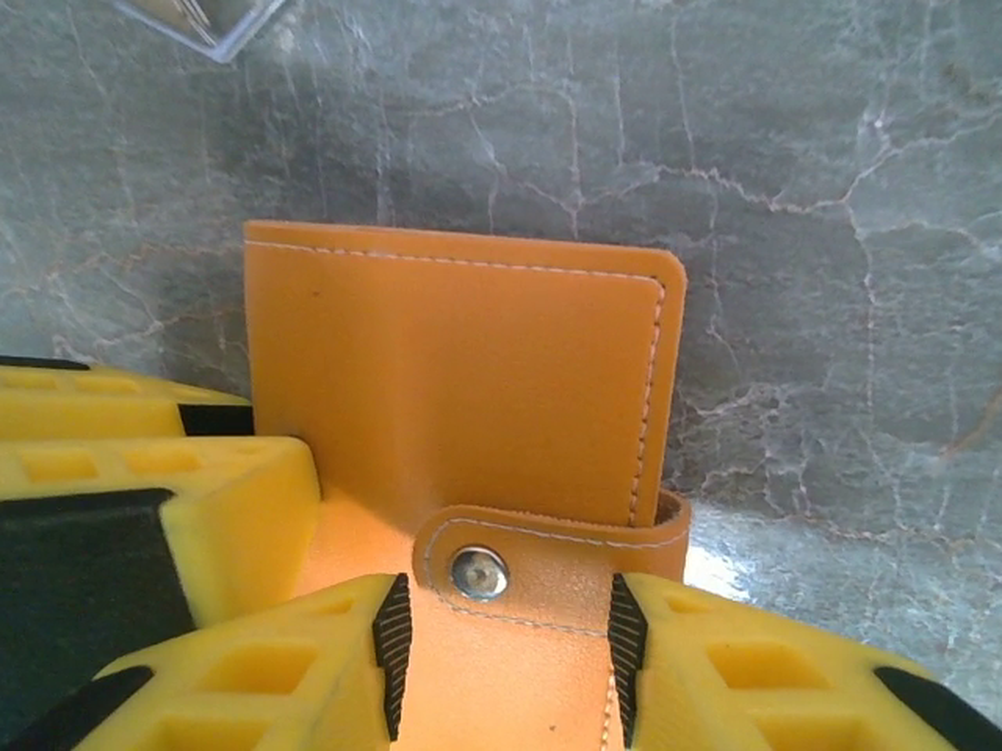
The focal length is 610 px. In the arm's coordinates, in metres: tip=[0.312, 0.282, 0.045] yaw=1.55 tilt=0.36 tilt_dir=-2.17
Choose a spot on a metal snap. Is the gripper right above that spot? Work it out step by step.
Metal snap: pixel (478, 570)
Spot straight below the gripper: (518, 583)
Offset right in the image ≈ -0.007 m
Offset up in the image ≈ 0.002 m
Image right, in the arm's axes = (cos(yaw), sin(yaw)) = (cos(1.55), sin(1.55)) = (0.021, 1.000)
Image up, in the arm's axes = (-sin(yaw), cos(yaw)) = (-1.000, 0.021)
Move = offset right × image right + offset up × image up = -0.007 × (0.021, 1.000) + 0.002 × (-1.000, 0.021) = (-0.002, -0.007) m
Goal = tip + move = (0.312, 0.282) + (-0.002, -0.007) = (0.310, 0.275) m
Length of the move = √((-0.002)² + (-0.007)²) = 0.007 m
Lined up (within 0.02 m)? 0.007 < 0.02, so yes
